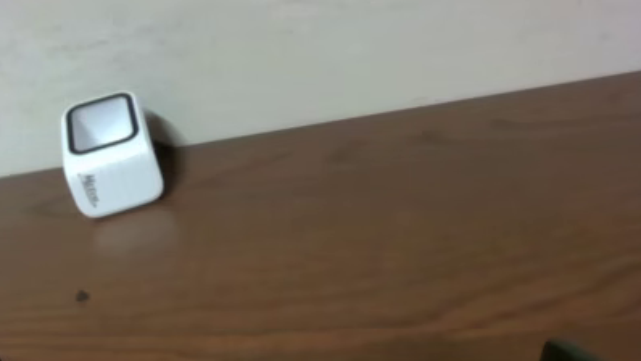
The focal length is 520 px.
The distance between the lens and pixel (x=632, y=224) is 15 inches.
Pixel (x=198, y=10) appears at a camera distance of 21 inches.
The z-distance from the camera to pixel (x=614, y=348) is 11 inches.
